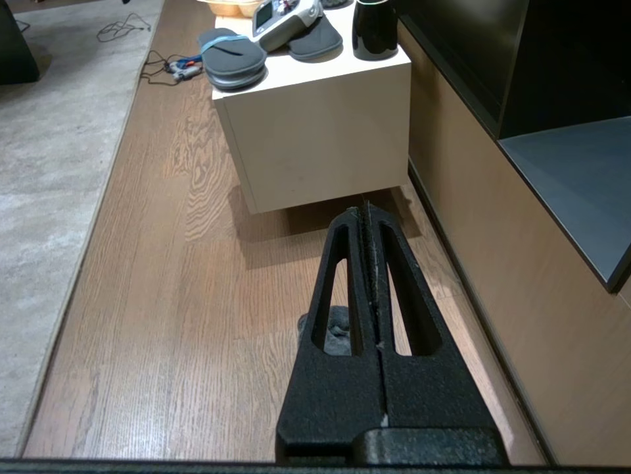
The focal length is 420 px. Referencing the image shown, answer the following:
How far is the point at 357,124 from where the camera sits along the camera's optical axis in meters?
0.854

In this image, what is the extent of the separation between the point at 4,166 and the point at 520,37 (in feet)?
5.238

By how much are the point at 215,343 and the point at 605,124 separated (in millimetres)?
800

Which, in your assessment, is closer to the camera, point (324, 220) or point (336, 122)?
point (336, 122)

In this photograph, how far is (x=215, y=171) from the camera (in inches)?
50.89

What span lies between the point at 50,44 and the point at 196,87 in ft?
3.540

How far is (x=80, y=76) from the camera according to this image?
188.3 centimetres

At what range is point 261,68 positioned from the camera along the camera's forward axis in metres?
0.788

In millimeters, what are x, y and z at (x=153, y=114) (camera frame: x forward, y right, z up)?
(1575, -602, 453)

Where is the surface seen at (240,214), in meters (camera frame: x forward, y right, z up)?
(1.148, -0.205, 0.061)

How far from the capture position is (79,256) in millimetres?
1102

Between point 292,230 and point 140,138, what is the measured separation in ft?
2.445

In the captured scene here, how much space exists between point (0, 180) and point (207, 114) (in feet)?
2.289

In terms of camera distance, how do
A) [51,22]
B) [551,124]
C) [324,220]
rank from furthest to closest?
[51,22]
[324,220]
[551,124]

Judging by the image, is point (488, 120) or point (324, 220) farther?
point (324, 220)

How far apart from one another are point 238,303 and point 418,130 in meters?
0.579

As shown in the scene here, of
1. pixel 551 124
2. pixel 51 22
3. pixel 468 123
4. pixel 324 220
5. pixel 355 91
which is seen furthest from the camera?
pixel 51 22

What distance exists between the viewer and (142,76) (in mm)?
1816

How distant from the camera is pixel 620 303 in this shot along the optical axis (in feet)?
1.382

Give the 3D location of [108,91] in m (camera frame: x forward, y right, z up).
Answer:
(1.750, -0.852, 0.600)

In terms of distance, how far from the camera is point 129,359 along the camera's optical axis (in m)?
0.882

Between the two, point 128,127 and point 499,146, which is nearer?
point 499,146

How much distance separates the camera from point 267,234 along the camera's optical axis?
3.550ft
